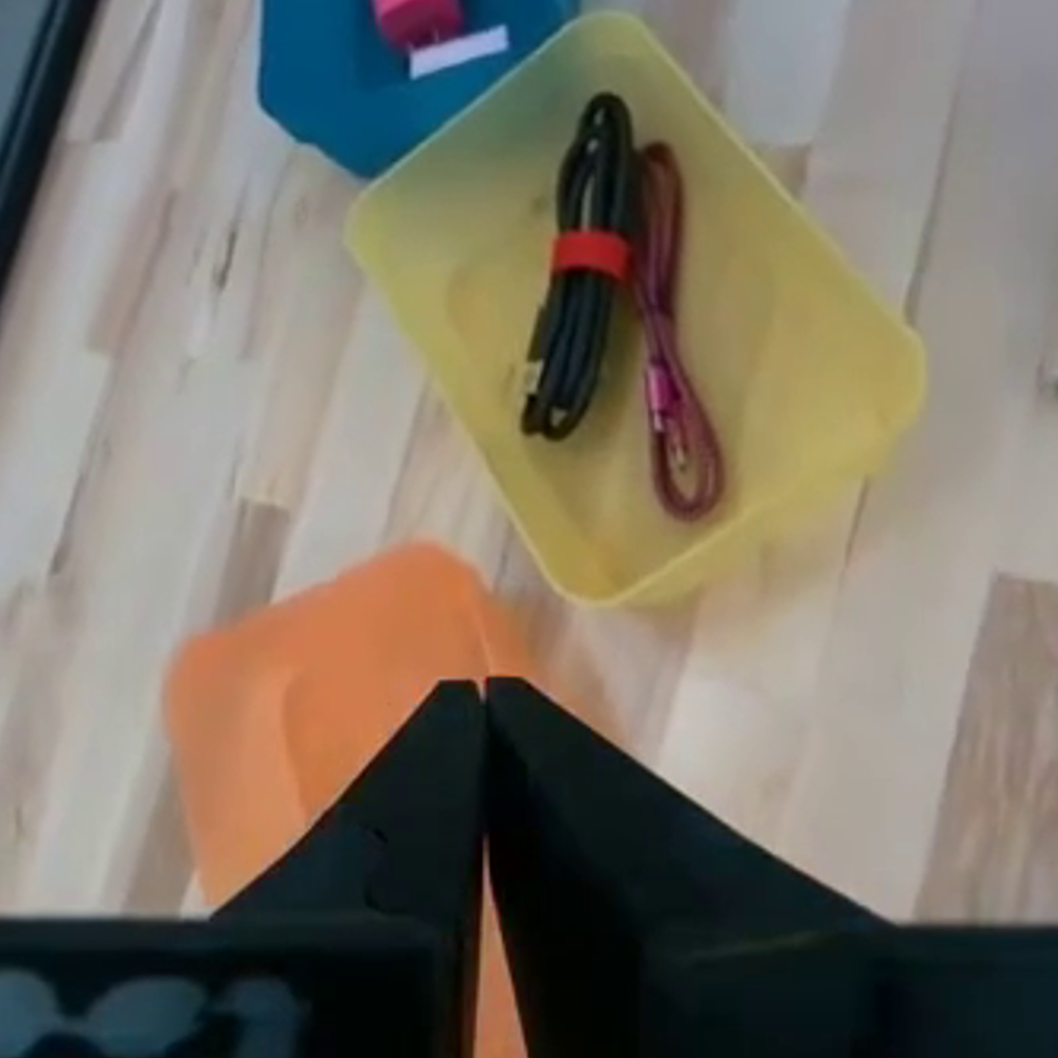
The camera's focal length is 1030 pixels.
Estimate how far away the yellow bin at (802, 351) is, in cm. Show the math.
Physical span ≈ 14.9 cm
Edge pixels: (477, 446), (785, 195)
Span in pixels = √((785 - 477)² + (446 - 195)²) = 397 px
Distance from the camera = focal length × physical span / span in pixels = 1030 × 14.9 / 397 = 38.7 cm
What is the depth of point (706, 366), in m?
0.384
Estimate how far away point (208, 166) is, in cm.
51.7
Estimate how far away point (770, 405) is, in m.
0.371
